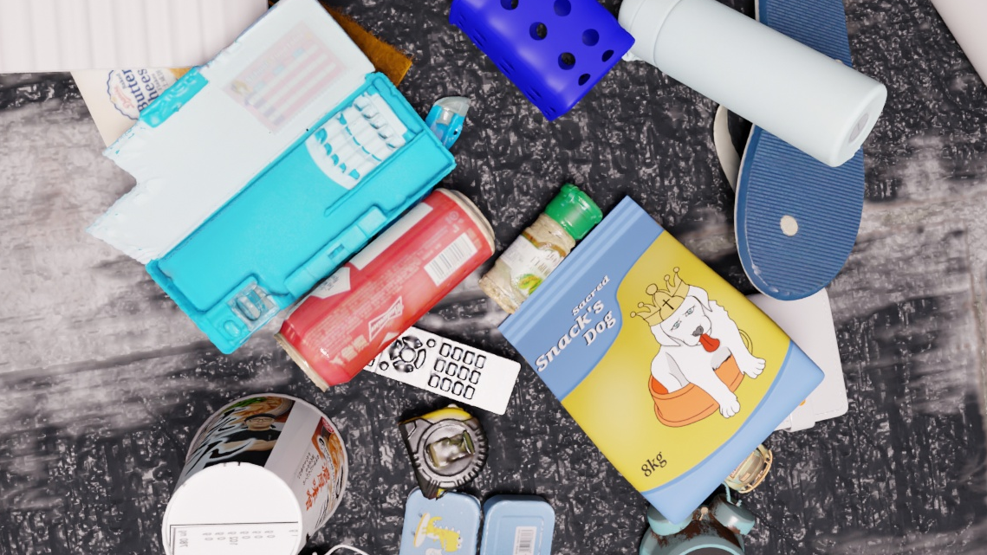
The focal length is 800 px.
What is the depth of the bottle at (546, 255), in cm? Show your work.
Edge pixels: (588, 195), (490, 298)
Physical size ≈ 11.3 cm
Size in pixels = √((588 − 490)² + (298 − 195)²) = 142 px
Depth = focal length × physical size ÷ size in pixels = 800 × 11.3 ÷ 142 = 63.7 cm
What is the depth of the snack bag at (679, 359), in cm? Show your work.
Edge pixels: (561, 262), (753, 451)
Physical size ≈ 20.8 cm
Size in pixels = √((753 − 561)² + (451 − 262)²) = 269 px
Depth = focal length × physical size ÷ size in pixels = 800 × 20.8 ÷ 269 = 61.9 cm
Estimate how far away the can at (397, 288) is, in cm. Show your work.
Edge pixels: (297, 364), (476, 206)
Physical size ≈ 17.7 cm
Size in pixels = √((476 − 297)² + (364 − 206)²) = 239 px
Depth = focal length × physical size ÷ size in pixels = 800 × 17.7 ÷ 239 = 59.2 cm
